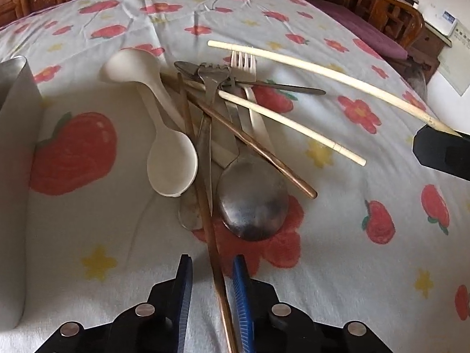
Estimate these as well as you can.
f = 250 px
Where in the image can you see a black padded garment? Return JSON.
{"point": null}
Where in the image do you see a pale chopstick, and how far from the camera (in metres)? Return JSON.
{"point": [291, 125], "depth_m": 0.176}
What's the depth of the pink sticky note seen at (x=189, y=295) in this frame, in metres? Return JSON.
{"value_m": null}
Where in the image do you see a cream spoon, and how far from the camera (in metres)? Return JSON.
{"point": [169, 164], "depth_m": 0.149}
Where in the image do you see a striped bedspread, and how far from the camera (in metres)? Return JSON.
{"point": null, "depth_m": null}
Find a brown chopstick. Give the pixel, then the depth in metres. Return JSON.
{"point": [214, 245], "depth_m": 0.135}
